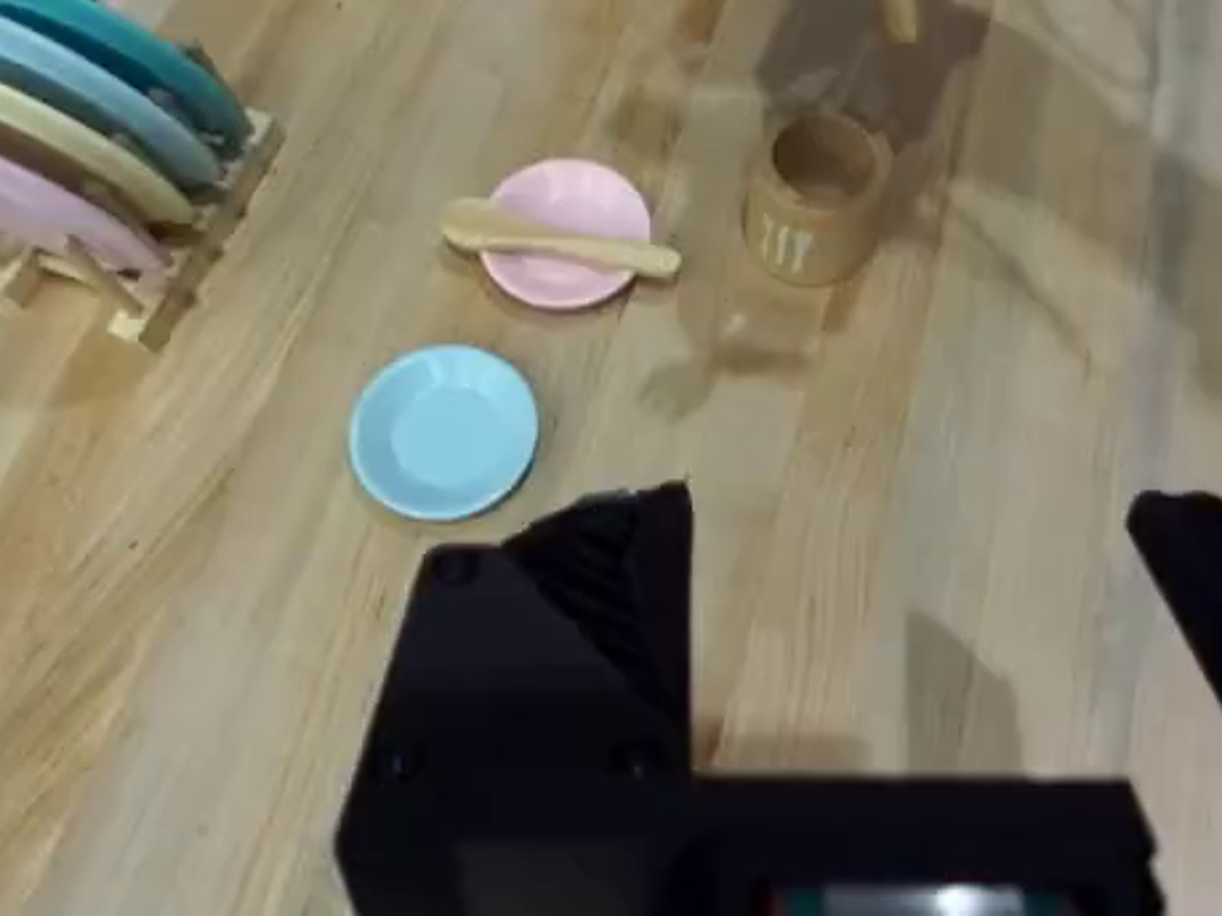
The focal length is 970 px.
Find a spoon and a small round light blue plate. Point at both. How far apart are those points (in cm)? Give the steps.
Spoon: at (480, 227), depth ≈ 43.8 cm
Small round light blue plate: at (445, 411), depth ≈ 42.0 cm
Difference in the image plane ≈ 8.4 cm
Depth difference = 43.8 − 42.0 = 1.8 cm
Distance = √(difference in the image plane² + depth difference²) = √(8.4² + 1.8²) = 8.6 cm
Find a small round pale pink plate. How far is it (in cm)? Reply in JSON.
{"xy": [571, 195], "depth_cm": 45.7}
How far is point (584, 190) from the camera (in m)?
0.457
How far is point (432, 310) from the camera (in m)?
0.442
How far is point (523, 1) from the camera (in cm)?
51.0
